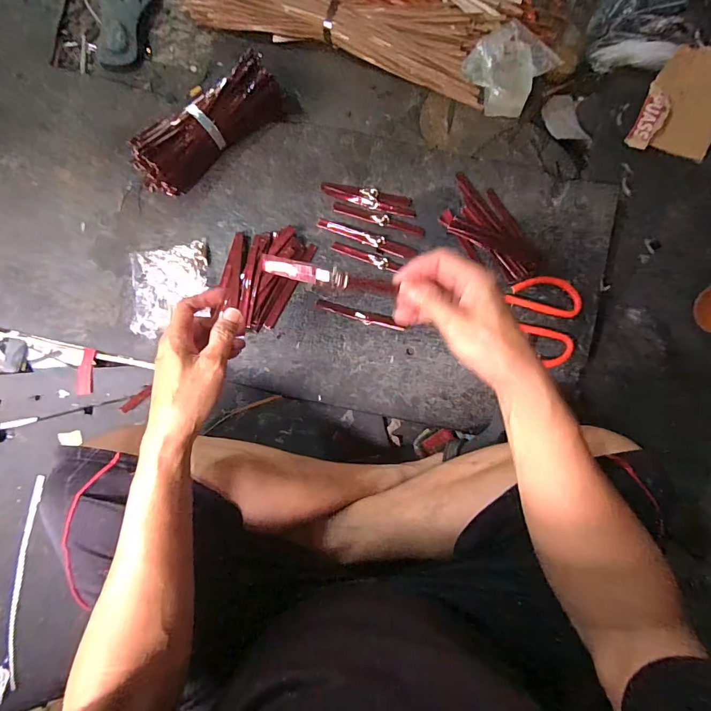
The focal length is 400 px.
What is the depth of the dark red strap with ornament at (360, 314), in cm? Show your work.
Opposite edges: (316, 306), (406, 328)
Actual size ≈ 13.7 cm
Size in pixels = √((406 - 316)² + (328 - 306)²) = 93 px
Depth = focal length × actual size / size in pixels = 400 × 13.7 / 93 = 58.9 cm
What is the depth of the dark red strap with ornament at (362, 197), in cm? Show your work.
Opposite edges: (320, 188), (414, 208)
Actual size ≈ 14.9 cm
Size in pixels = √((414 - 320)² + (208 - 188)²) = 96 px
Depth = focal length × actual size / size in pixels = 400 × 14.9 / 96 = 62.1 cm
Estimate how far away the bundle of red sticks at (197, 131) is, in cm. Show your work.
Opposite edges: (144, 176), (275, 78)
Actual size ≈ 25.4 cm
Size in pixels = √((275 - 144)² + (176 - 78)²) = 164 px
Depth = focal length × actual size / size in pixels = 400 × 25.4 / 164 = 62.0 cm
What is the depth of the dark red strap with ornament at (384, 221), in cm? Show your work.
Opposite edges: (332, 206), (425, 232)
Actual size ≈ 15.0 cm
Size in pixels = √((425 - 332)² + (232 - 206)²) = 97 px
Depth = focal length × actual size / size in pixels = 400 × 15.0 / 97 = 61.9 cm
